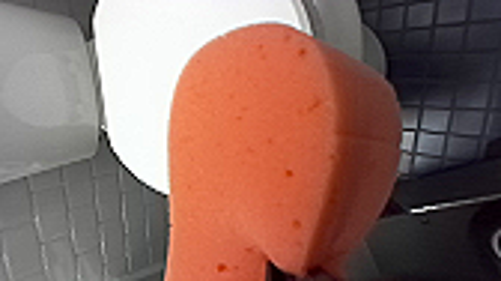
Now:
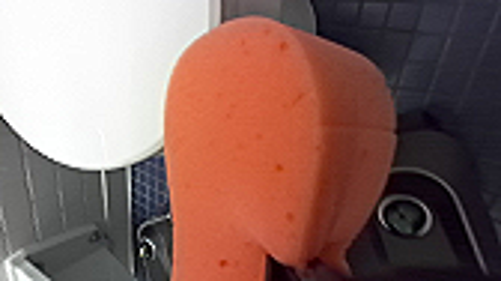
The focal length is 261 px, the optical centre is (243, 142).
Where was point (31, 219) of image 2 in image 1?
[124, 252]
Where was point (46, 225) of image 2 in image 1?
[135, 258]
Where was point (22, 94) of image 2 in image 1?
[139, 141]
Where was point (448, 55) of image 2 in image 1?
out of view
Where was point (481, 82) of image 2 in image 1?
out of view
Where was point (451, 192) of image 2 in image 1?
out of view
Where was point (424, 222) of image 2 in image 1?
out of view
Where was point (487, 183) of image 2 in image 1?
out of view
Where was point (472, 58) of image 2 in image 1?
out of view
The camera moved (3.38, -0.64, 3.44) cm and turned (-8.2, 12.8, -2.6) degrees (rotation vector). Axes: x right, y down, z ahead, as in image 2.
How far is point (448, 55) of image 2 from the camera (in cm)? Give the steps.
In image 1: out of view, so can't triangulate
Depth ≈ 46.4 cm
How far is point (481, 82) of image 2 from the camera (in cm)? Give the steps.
In image 1: out of view, so can't triangulate
Depth ≈ 44.8 cm
